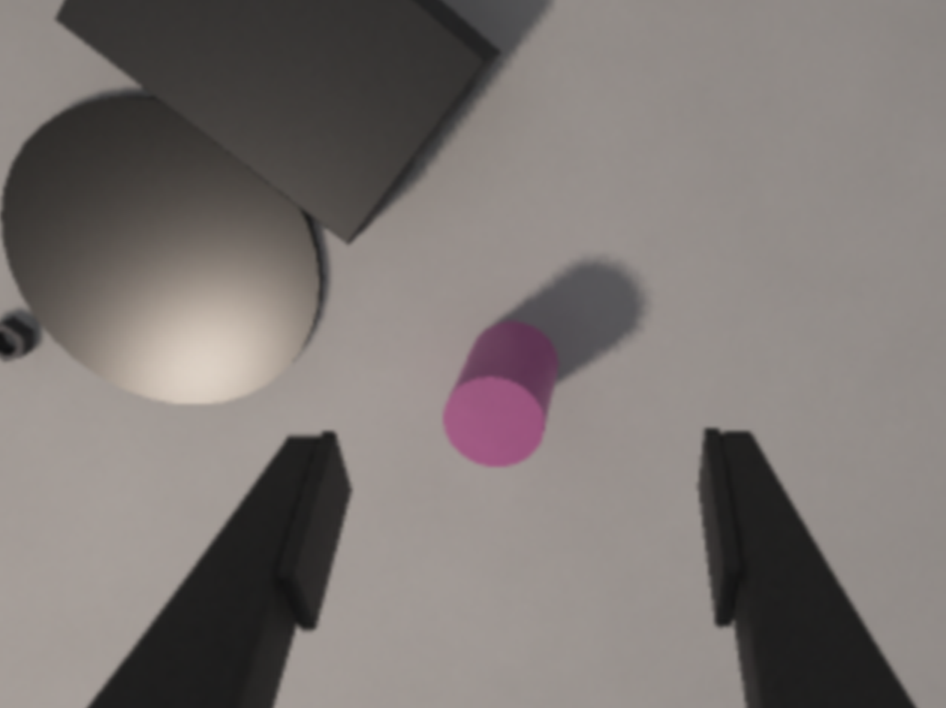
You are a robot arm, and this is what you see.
Q: Tell me the gap between the fingertips and the box @ (272, 19). Use a full sentence.
A: From the fingertips, the distance to the box @ (272, 19) comes to 168 mm.
Q: By how much should the gripper move forward to bring its tips level with the cylinder? Use a full sentence.
A: Only counting the approach direction, the cylinder is forward of the fingertip plane by 100 mm.
Q: Is the target, the coaster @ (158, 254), left or right of where the fingers are? Use a full sentence.
A: To line up with the coaster, the gripper must shift left.
Q: Is 130 mm more than the distance from the fingertips to the nut?
A: no
Q: What side-to-side motion aligns the claw with the cylinder? Use a full sentence.
A: The horizontal offset in the image from the tool tip to the cylinder is 16 mm to the left.
Q: The surface at (97, 420) is on the left or the right of the end effector? Use a full sentence.
A: To center on the surface at (97, 420), the arm must translate left.
Q: fingertips to the coaster, forward component along the approach axis only? Use a full sentence.
A: For the fingertips to be even with the coaster, the arm must advance 152 mm.
